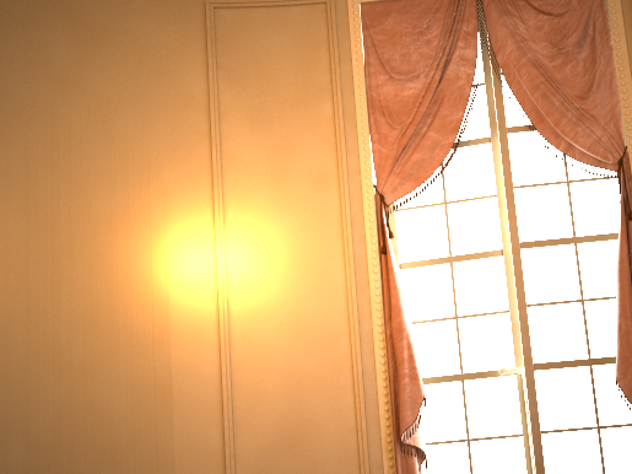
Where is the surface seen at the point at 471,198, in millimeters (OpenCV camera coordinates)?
(829, -206, 5753)

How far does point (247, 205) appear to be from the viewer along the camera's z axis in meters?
5.67

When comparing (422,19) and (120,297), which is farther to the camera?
(422,19)

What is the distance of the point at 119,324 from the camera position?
541 centimetres

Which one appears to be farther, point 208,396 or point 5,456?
point 208,396

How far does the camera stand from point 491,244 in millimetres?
5668

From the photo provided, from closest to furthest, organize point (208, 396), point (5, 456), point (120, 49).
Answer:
point (5, 456), point (208, 396), point (120, 49)

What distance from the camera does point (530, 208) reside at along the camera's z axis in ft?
18.2

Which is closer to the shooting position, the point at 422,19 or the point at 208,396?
the point at 208,396

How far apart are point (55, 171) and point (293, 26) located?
1.49 meters

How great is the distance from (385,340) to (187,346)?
0.99 meters

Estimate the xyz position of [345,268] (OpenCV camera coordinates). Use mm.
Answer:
(152, 161, 5582)

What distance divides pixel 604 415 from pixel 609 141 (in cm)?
135

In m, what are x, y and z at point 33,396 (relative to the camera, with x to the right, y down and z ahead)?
(-1.33, 0.75, 5.20)

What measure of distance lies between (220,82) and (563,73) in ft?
5.91

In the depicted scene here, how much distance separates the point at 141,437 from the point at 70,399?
15.1 inches

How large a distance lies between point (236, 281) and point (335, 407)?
810mm

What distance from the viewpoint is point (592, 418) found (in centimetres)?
526

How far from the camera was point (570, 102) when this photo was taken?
5.48 metres

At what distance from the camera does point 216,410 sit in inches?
212

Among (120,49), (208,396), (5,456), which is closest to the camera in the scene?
(5,456)

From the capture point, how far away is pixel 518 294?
5437 millimetres

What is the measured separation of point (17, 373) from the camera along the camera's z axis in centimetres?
519
